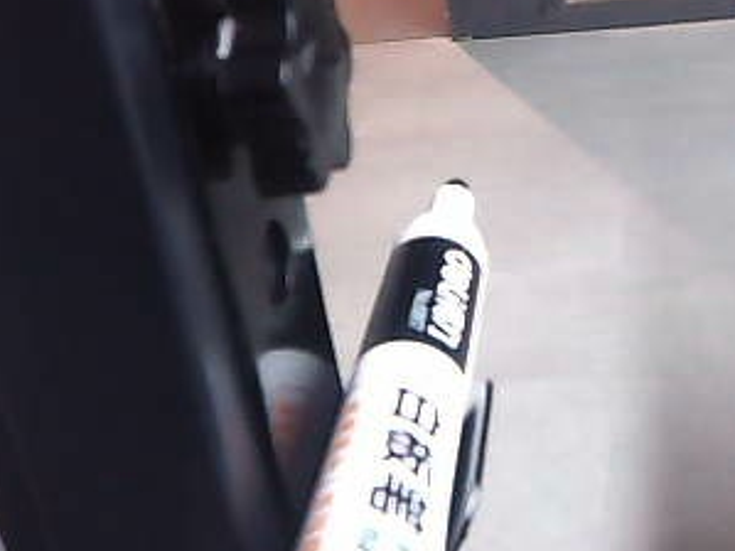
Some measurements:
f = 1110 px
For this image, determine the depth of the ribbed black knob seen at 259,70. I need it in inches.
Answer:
Approximately 3.9 inches.
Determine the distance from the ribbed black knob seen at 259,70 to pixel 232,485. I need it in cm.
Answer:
Approximately 4.4 centimeters.
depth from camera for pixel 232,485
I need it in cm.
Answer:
Approximately 11.7 centimeters.
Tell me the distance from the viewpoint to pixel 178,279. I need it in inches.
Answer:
Approximately 4.1 inches.
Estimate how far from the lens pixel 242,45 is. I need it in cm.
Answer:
Approximately 9.9 centimeters.
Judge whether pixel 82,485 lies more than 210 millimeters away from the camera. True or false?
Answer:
False.
